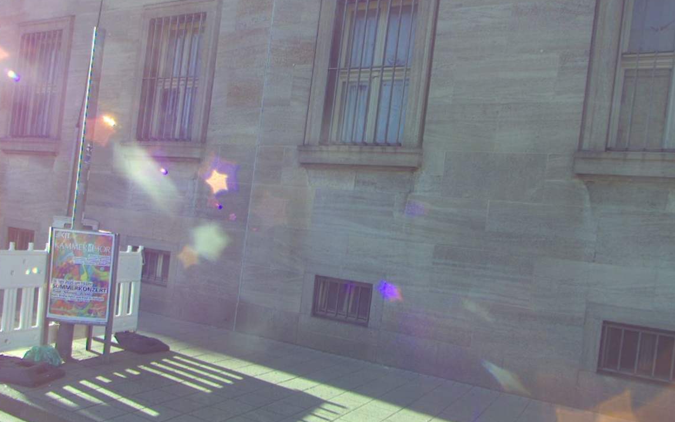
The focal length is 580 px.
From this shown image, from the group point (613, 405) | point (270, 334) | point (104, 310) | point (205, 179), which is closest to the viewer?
point (104, 310)

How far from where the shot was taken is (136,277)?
668 centimetres

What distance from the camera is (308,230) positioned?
7761mm

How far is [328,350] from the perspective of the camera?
744 centimetres

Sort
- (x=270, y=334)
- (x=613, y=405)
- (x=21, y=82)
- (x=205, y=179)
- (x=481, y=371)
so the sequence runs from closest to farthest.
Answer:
(x=613, y=405) → (x=481, y=371) → (x=270, y=334) → (x=205, y=179) → (x=21, y=82)

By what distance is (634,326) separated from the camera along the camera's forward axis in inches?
247

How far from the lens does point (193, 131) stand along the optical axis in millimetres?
8718

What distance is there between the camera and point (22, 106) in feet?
34.8

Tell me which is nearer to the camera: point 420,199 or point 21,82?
point 420,199

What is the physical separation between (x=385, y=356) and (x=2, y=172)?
8370 mm

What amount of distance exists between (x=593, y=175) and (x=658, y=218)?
72cm

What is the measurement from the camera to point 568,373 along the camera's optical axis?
6.28 metres

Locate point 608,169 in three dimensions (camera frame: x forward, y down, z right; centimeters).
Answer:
(627, -39, 273)

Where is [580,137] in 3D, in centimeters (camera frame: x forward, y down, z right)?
(653, -73, 255)

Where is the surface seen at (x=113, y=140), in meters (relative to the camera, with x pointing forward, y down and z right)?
(9.50, -1.14, -3.78)

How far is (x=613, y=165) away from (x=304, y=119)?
12.3ft

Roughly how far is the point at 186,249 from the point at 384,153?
3387 mm

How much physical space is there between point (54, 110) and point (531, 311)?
8.60 meters

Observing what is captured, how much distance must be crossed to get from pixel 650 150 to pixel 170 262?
6.36 metres

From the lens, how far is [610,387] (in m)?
6.08

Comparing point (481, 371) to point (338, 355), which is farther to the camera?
point (338, 355)

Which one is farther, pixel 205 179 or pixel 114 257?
pixel 205 179

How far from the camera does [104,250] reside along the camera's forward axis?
18.0 ft
